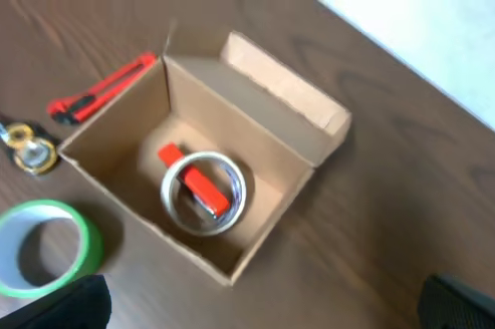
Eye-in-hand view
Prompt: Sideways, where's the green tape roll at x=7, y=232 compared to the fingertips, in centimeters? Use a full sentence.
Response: Measured sideways from the fingers, the position of the green tape roll at x=7, y=232 is 24.3 centimeters left.

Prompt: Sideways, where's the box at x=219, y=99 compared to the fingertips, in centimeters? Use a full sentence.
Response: Measured sideways from the fingers, the position of the box at x=219, y=99 is 4.4 centimeters left.

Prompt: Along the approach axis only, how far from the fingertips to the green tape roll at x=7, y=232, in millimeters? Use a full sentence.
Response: Projected onto the approach axis, the distance from the fingertips to the green tape roll at x=7, y=232 comes to 184 millimeters.

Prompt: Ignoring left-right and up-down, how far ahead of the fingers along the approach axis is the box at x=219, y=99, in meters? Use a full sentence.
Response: The gripper's remaining advance to be level with the box at x=219, y=99 is 0.257 meters.

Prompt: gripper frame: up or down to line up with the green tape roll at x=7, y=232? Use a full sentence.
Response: In the gripper frame, the vertical direction toward the green tape roll at x=7, y=232 is down.

